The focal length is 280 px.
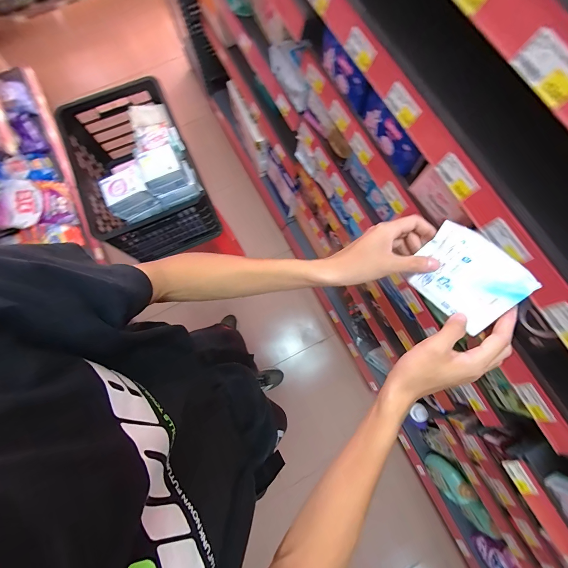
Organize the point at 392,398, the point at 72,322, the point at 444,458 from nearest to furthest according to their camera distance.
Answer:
the point at 72,322 < the point at 392,398 < the point at 444,458

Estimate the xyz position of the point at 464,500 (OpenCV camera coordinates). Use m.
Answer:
(0.641, 0.769, 1.007)

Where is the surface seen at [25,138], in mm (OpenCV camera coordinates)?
(-1430, -803, 1568)

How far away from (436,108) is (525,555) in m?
1.175

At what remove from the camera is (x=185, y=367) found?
378 millimetres

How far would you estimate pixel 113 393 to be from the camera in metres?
0.237

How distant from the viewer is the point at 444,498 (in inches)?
46.16

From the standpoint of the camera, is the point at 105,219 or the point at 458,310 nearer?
the point at 458,310

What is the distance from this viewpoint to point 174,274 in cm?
35.9

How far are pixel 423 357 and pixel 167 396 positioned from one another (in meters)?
0.285

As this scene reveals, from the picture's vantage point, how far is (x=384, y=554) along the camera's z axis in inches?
53.48

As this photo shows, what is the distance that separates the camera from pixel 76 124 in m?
0.991

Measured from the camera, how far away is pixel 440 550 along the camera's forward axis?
1227mm

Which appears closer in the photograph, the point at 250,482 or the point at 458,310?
the point at 458,310

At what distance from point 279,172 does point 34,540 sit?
1.313 metres

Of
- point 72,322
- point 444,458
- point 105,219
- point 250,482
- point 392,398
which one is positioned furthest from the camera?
point 444,458

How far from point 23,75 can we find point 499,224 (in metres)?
2.705

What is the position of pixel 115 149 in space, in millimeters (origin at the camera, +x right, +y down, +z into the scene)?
(-673, -537, 1133)

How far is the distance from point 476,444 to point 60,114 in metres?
1.579

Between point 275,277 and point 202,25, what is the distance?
1556 mm

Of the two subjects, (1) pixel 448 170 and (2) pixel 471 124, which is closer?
(1) pixel 448 170

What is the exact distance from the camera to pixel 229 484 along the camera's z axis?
1.067ft

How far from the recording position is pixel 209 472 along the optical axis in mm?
306
